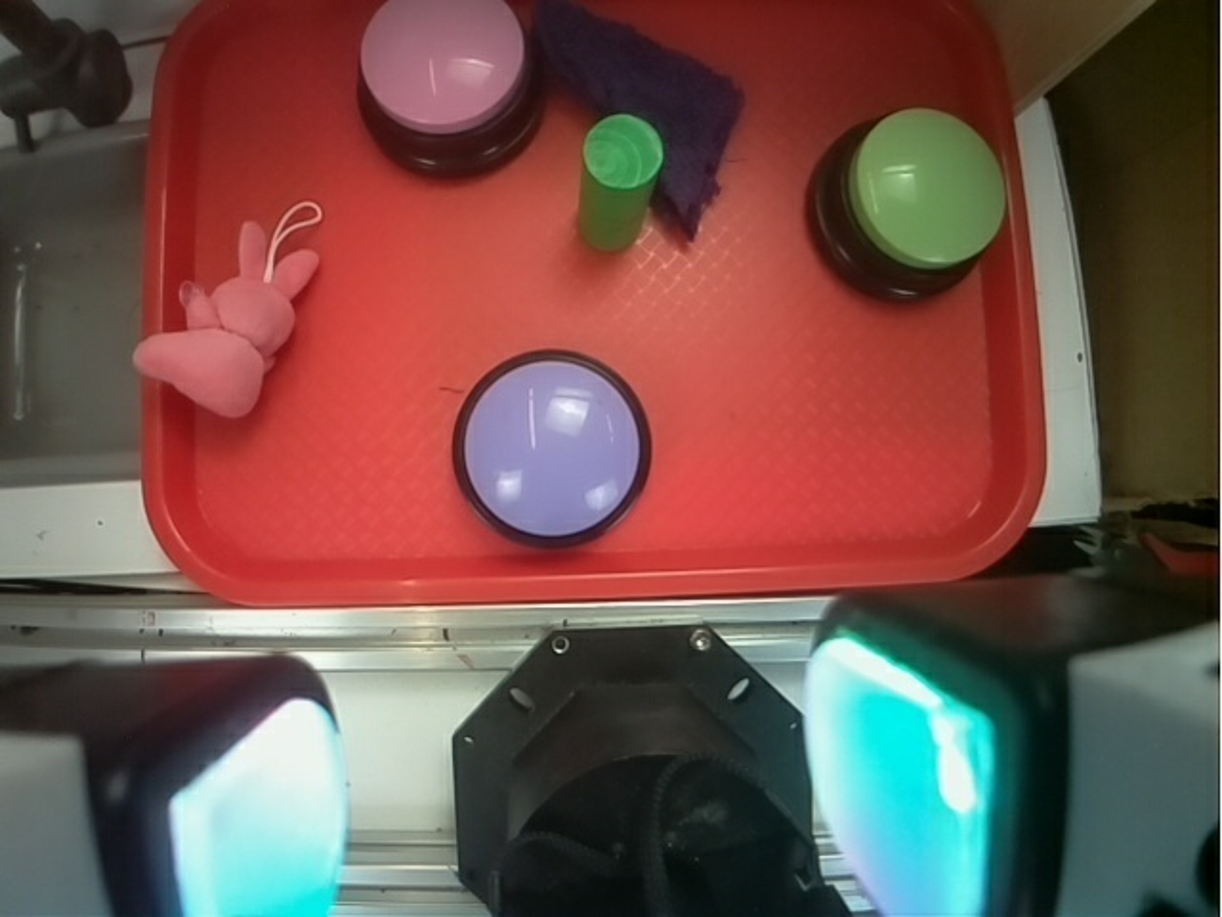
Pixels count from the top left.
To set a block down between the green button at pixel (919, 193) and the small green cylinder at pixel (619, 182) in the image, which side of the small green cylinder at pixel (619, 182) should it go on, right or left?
right
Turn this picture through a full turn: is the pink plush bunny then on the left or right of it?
left
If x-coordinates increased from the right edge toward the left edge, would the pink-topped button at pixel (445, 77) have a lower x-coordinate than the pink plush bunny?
yes
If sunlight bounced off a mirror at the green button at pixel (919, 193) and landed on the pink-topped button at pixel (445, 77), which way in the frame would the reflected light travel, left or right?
left
